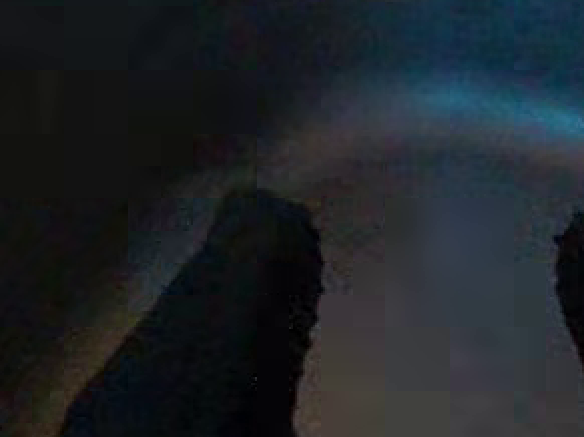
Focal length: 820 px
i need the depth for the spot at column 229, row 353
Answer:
Approximately 71 millimeters
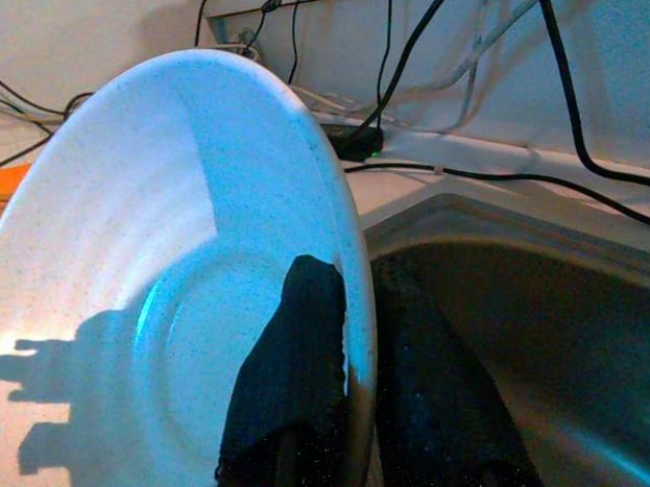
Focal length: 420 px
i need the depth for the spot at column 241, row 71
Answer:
Approximately 98 millimeters
